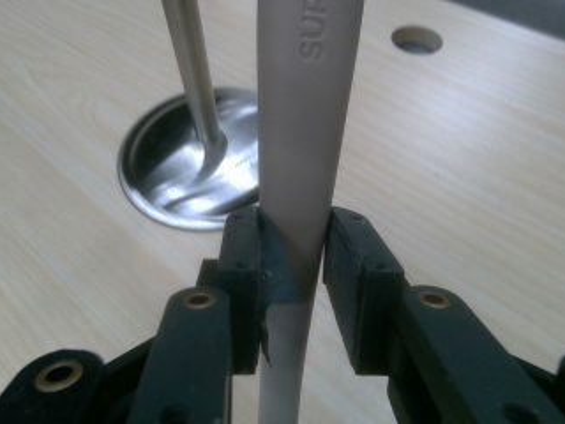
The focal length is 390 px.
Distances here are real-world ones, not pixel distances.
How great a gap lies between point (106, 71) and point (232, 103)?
5.37 inches

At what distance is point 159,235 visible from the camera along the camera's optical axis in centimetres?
26.1

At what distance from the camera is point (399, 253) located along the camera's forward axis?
257 millimetres

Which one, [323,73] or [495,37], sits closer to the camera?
[323,73]

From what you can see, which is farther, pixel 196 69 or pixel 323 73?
pixel 196 69

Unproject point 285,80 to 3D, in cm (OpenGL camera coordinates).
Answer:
(0.0, 2.5, -7.2)

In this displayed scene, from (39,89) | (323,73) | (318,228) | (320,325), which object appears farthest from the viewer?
(39,89)

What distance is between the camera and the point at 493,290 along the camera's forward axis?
0.24 meters

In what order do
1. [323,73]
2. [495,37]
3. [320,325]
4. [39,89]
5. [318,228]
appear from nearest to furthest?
[323,73], [318,228], [320,325], [39,89], [495,37]

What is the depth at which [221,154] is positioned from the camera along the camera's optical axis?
29.2 cm

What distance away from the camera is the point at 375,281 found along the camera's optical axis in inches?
2.90

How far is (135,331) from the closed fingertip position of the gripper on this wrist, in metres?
0.16

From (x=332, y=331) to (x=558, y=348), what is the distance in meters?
0.13

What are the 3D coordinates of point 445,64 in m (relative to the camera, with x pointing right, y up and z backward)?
(0.151, 0.137, -0.364)

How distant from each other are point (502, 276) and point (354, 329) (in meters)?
0.21

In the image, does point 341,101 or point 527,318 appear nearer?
point 341,101

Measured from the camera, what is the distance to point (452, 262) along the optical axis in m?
0.26

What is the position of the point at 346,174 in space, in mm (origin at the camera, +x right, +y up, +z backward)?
(48, 29, -293)

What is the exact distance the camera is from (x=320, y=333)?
0.751 ft

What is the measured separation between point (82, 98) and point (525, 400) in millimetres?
377

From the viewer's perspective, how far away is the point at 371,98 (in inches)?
13.30

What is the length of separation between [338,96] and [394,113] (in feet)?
0.89

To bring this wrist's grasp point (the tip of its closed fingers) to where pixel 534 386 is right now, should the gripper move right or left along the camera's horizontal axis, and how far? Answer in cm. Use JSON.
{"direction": "right", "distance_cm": 3.2}

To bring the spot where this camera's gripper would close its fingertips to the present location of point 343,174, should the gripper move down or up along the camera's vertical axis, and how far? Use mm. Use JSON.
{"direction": "up", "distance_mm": 35}

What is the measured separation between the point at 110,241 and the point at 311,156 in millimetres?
219

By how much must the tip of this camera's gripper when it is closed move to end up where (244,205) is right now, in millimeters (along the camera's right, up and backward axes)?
(-28, 11, -159)

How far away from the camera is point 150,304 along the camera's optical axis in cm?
23.5
